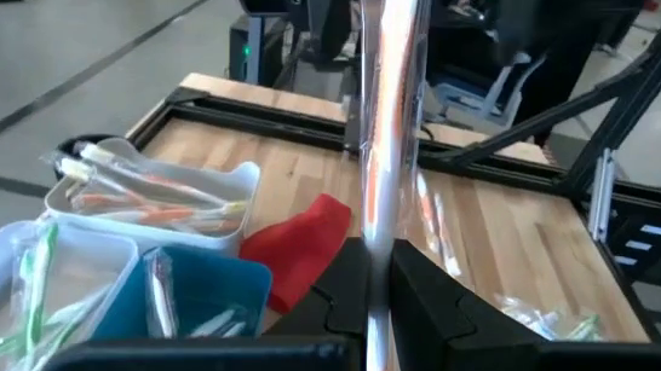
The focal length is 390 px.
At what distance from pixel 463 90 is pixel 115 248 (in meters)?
1.65

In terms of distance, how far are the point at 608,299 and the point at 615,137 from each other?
0.869 feet

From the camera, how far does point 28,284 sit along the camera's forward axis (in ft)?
1.15

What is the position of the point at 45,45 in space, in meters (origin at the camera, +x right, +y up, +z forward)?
(-1.932, 0.952, 2.717)

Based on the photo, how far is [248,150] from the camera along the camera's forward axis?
2.127 feet

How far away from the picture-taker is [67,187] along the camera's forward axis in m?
0.41

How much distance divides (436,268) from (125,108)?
2555 mm

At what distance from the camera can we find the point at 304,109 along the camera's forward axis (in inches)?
30.62

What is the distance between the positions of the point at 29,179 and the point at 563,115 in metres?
2.01

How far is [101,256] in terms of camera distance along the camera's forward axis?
1.303ft

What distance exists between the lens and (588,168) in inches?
25.66

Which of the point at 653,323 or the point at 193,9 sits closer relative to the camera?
the point at 653,323

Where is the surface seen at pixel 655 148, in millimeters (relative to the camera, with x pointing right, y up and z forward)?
(2428, 281, 2835)

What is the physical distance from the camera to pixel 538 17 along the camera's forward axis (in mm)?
160

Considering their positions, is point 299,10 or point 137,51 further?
point 137,51

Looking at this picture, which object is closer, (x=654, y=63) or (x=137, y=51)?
(x=654, y=63)

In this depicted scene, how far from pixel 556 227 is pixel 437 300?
0.65 metres

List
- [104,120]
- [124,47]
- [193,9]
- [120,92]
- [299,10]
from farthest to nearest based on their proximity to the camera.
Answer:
[193,9], [124,47], [120,92], [104,120], [299,10]

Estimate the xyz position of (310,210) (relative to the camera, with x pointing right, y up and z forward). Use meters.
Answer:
(-0.025, -0.033, 0.506)

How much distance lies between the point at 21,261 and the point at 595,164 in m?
0.80

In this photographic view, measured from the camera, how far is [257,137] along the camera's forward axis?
2.247 feet

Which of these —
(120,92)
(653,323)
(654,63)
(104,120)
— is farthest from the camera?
(120,92)

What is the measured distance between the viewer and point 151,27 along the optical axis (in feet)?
10.71
